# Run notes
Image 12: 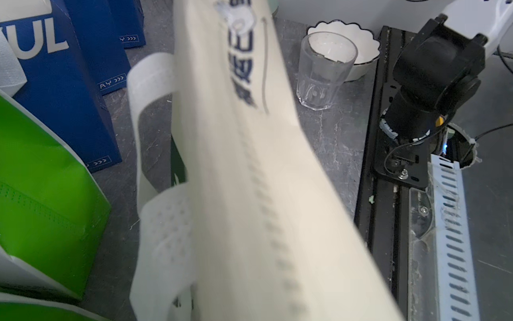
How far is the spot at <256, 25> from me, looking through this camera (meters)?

approximately 0.064 metres

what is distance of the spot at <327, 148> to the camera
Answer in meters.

approximately 0.404 metres

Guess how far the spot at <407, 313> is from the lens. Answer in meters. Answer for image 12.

approximately 0.284 metres

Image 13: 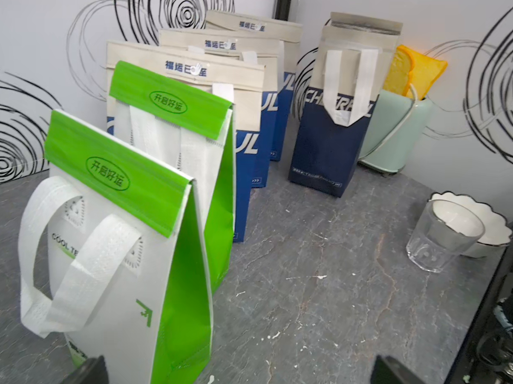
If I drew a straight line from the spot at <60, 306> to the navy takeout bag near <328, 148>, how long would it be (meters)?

approximately 0.490 metres

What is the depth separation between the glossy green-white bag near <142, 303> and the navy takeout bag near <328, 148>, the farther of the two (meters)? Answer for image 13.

approximately 0.383 metres

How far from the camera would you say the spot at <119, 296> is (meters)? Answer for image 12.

approximately 0.273 metres

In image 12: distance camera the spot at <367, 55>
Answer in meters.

approximately 0.474 metres

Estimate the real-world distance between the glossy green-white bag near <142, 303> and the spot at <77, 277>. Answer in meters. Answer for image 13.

approximately 0.042 metres

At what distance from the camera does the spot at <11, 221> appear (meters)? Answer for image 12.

approximately 0.183 metres

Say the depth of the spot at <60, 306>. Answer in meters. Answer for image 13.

approximately 0.175 metres

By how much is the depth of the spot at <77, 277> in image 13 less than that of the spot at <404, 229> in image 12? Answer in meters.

0.172 metres

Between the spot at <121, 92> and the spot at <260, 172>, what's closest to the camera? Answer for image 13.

the spot at <121, 92>

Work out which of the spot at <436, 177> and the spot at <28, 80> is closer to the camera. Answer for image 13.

the spot at <28, 80>

